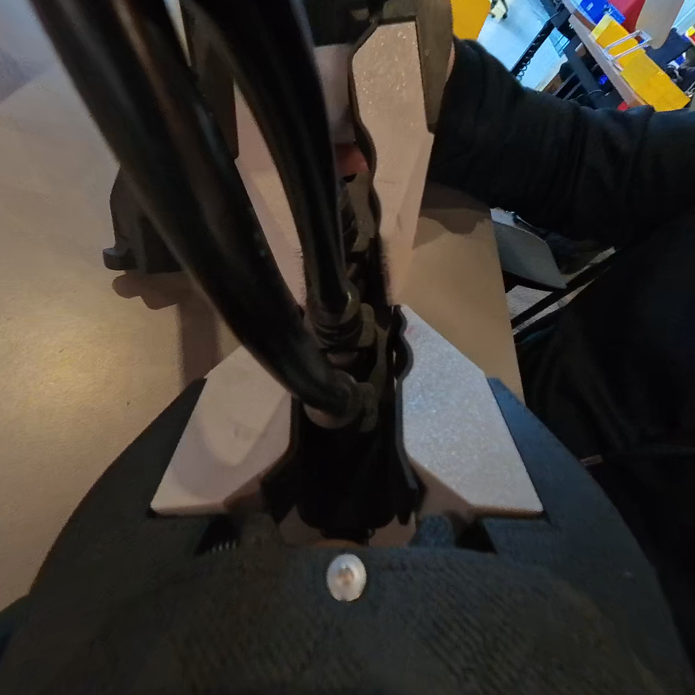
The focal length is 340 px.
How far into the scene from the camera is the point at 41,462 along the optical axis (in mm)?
117

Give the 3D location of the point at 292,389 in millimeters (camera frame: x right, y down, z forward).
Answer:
(-11, 8, 69)

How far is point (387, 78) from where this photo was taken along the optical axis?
122 mm

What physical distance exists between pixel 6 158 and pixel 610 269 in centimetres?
45.9

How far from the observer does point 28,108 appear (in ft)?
0.553

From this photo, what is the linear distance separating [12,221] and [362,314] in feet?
0.524

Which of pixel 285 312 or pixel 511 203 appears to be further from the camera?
pixel 511 203

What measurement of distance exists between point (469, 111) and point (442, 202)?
0.236 feet

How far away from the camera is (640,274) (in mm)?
301

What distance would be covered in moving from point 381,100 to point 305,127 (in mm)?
92

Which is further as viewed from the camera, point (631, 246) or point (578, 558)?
point (631, 246)

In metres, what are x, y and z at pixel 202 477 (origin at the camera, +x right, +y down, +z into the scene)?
(-0.029, 0.025, 0.069)

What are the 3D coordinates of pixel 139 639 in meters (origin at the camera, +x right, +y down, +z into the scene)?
(-0.027, 0.037, 0.045)

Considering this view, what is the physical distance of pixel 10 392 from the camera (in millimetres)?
121

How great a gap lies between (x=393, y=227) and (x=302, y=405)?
72mm

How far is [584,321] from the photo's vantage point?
335 mm

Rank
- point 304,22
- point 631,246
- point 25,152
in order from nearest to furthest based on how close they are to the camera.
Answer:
point 304,22 < point 25,152 < point 631,246

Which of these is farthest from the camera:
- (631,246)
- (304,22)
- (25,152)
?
(631,246)

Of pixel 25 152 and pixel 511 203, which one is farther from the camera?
pixel 511 203

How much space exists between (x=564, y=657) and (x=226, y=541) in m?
0.055

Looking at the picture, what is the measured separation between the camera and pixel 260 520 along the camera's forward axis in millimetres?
61

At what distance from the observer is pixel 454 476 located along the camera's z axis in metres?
0.069

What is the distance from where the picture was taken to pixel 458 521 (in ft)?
0.212
